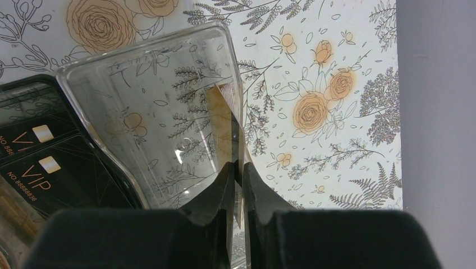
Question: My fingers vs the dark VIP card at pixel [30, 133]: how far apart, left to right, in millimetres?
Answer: 134 mm left

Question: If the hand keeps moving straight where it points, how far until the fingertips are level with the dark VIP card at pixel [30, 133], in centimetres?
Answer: 1.9 cm

